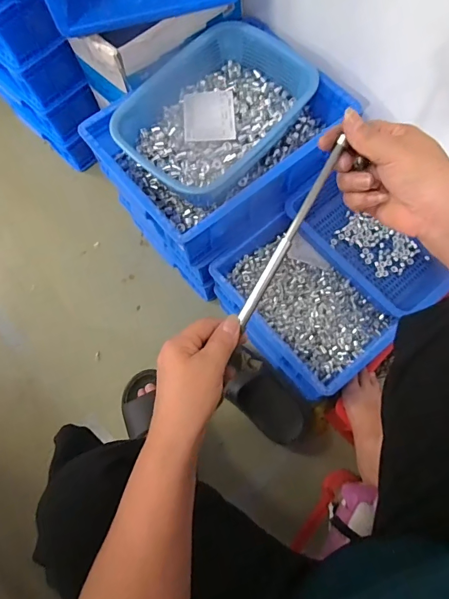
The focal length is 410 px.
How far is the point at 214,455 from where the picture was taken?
809 millimetres

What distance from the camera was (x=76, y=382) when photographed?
2.896 ft

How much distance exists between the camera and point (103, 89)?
82.1 centimetres

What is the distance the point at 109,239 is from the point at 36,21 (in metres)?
0.442

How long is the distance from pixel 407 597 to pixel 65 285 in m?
0.890

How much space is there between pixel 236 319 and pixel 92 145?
493 millimetres

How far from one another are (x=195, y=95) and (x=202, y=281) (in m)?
0.348

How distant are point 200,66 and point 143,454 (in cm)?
72.4

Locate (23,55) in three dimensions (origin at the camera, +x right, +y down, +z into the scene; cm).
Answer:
(-37.2, -45.3, 76.3)

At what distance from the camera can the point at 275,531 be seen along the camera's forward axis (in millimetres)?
794

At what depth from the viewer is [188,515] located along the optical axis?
34.2cm

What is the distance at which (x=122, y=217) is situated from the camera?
3.304 feet

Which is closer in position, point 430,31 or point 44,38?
point 430,31

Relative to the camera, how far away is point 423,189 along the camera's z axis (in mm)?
326

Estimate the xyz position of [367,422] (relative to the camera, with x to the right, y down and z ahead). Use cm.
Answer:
(22.4, 19.4, 64.8)

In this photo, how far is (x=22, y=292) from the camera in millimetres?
967

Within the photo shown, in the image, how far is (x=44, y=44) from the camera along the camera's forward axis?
779 millimetres

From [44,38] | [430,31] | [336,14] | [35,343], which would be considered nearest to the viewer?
[430,31]

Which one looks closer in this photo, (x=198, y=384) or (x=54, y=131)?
(x=198, y=384)

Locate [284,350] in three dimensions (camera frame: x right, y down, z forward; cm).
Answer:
(10.0, 8.4, 68.0)

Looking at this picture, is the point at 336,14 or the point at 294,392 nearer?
the point at 336,14

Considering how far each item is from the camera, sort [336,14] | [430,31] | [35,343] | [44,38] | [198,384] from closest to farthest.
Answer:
[198,384]
[430,31]
[336,14]
[44,38]
[35,343]

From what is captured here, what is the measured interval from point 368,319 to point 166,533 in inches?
22.06
